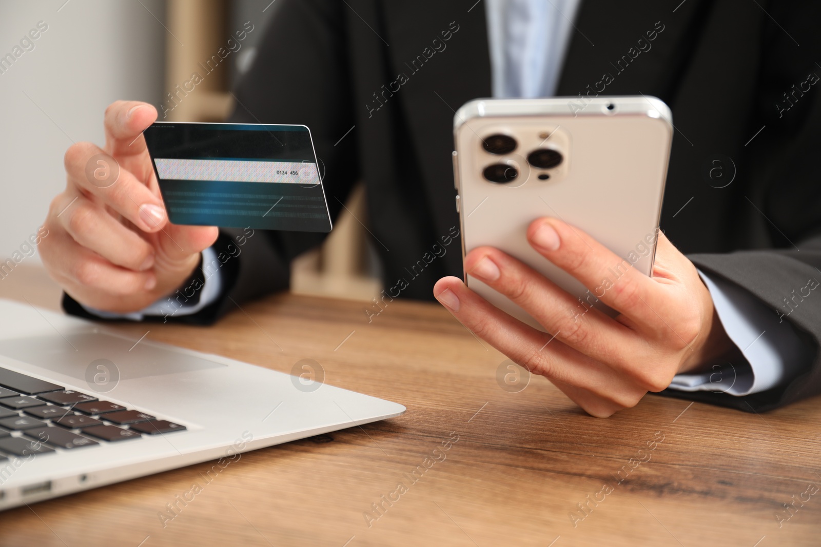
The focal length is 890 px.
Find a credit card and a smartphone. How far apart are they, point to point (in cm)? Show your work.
Credit card: pixel (238, 176), depth ≈ 39.7 cm
Smartphone: pixel (562, 181), depth ≈ 33.0 cm
Offset in the image plane ≈ 13.4 cm
Depth offset = 39.7 - 33.0 = 6.7 cm
Distance = sqrt(offset in the image plane^2 + depth offset^2) = sqrt(13.4^2 + 6.7^2) = 15.0 cm
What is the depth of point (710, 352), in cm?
43.6
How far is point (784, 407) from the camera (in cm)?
42.3
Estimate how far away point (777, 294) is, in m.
0.422
